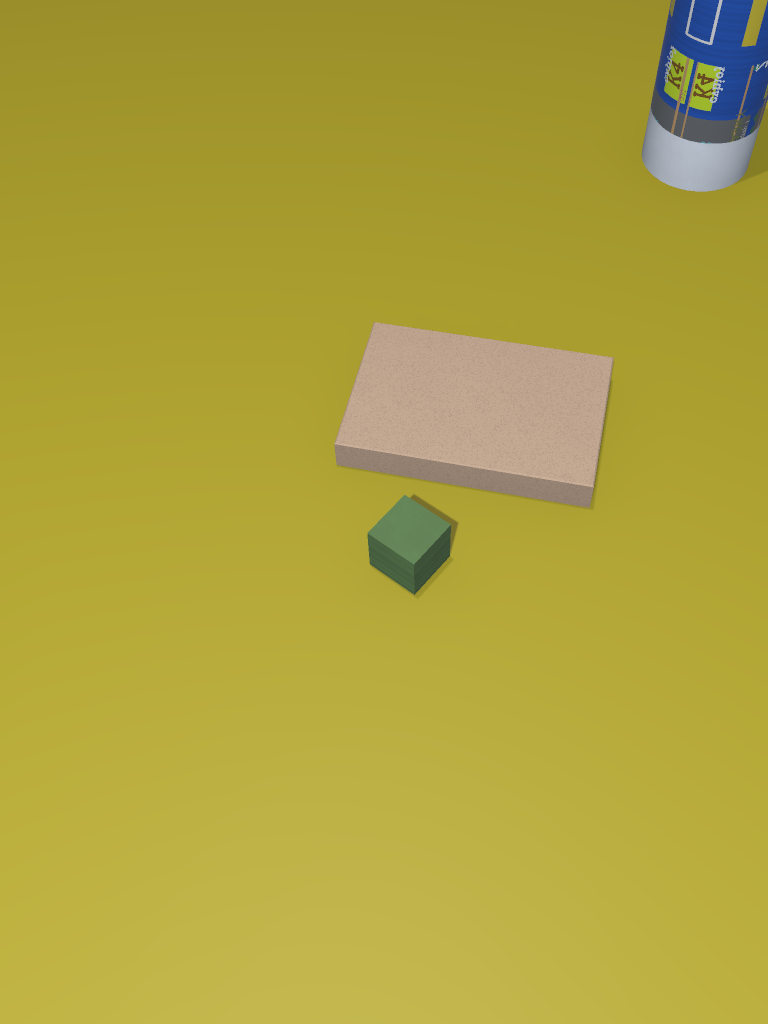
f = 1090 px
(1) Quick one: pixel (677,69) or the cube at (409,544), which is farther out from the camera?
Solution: Pixel (677,69)
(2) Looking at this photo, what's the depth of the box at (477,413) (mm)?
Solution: Roughly 632 mm
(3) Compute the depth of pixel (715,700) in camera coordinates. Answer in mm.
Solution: Roughly 550 mm
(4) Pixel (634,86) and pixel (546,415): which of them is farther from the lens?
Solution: Pixel (634,86)
